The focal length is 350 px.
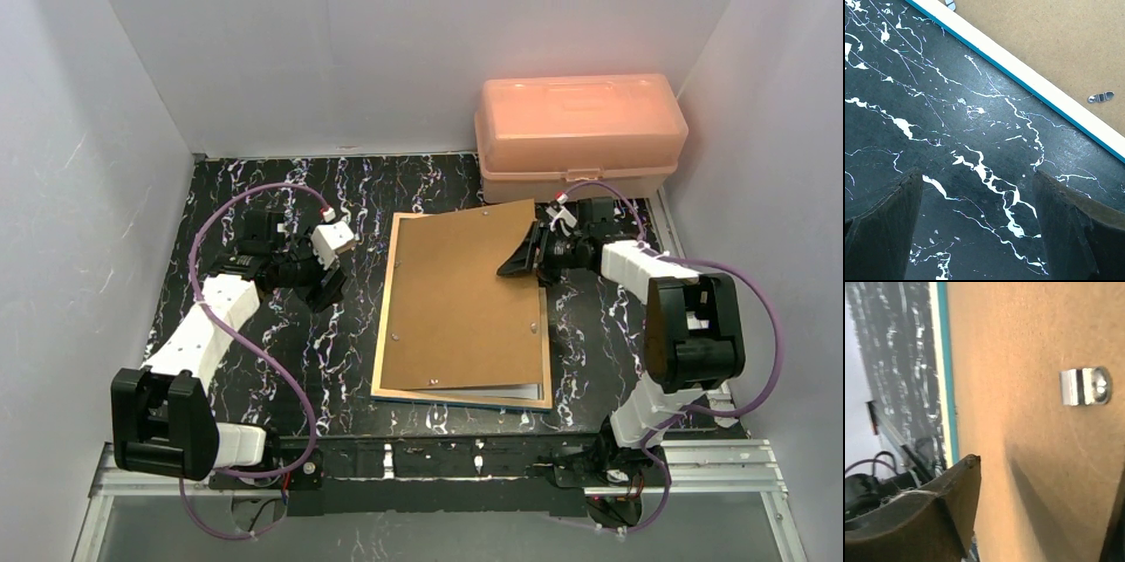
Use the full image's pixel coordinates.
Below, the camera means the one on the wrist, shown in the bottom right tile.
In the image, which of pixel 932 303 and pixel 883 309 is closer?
pixel 932 303

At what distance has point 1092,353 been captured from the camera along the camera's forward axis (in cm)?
7.6

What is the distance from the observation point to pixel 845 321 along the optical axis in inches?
31.30

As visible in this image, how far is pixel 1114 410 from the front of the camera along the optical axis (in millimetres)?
71

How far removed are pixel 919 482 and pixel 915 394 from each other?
17.6cm

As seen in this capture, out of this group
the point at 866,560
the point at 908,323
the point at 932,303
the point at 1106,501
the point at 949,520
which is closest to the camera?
the point at 866,560

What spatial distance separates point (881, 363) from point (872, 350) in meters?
0.047

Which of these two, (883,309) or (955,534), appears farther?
(883,309)

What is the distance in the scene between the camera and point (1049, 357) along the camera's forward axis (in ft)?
0.327

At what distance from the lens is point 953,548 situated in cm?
10.6

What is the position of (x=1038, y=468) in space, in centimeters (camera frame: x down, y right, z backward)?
(1.7, 1.9, -12.6)

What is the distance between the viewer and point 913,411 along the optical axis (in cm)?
59.5

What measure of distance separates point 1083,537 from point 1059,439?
29 mm

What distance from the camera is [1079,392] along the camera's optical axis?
0.080 metres

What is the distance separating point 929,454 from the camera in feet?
1.964

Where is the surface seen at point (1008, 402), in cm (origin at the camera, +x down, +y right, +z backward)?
(-0.8, 1.0, -15.1)

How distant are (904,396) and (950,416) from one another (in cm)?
23.3
